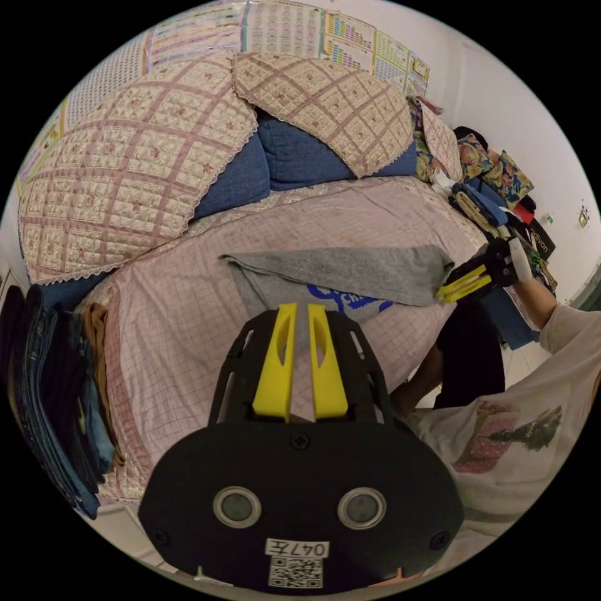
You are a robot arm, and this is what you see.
* **farther target (the surface at (265, 260), the surface at (395, 231)):** The surface at (395, 231).
* **farther target (the surface at (340, 245), the surface at (407, 198)):** The surface at (407, 198).
* **farther target (the surface at (184, 265), the surface at (183, 379)):** The surface at (184, 265).
